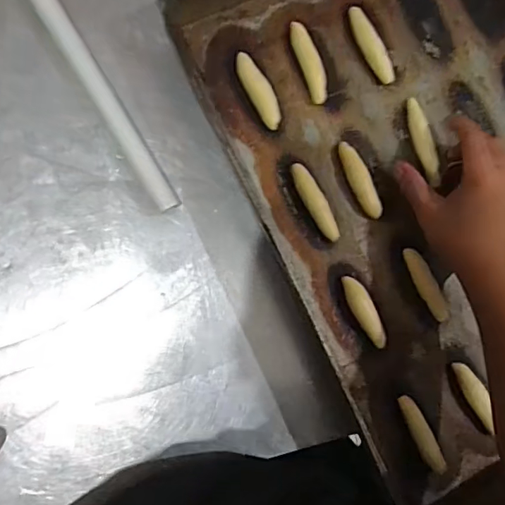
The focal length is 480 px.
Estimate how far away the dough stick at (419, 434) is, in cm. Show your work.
Edges: (403, 395), (441, 474)
True span: about 7.9 cm
Apparent span = sqrt((441 - 403)^2 + (474 - 395)^2) = 88 px
Depth = focal length * true span / apparent span = 480 * 7.9 / 88 = 43.1 cm
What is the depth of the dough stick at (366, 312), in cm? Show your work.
Edges: (346, 275), (382, 348)
True span: about 7.4 cm
Apparent span = sqrt((382 - 346)^2 + (348 - 275)^2) = 81 px
Depth = focal length * true span / apparent span = 480 * 7.4 / 81 = 43.9 cm
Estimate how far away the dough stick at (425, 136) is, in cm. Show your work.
Edges: (409, 98), (437, 187)
True span: about 8.6 cm
Apparent span = sqrt((437 - 409)^2 + (187 - 98)^2) = 93 px
Depth = focal length * true span / apparent span = 480 * 8.6 / 93 = 44.4 cm
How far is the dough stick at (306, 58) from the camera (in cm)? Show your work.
Edges: (293, 21), (324, 102)
True span: about 7.9 cm
Apparent span = sqrt((324 - 293)^2 + (102 - 21)^2) = 87 px
Depth = focal length * true span / apparent span = 480 * 7.9 / 87 = 43.6 cm
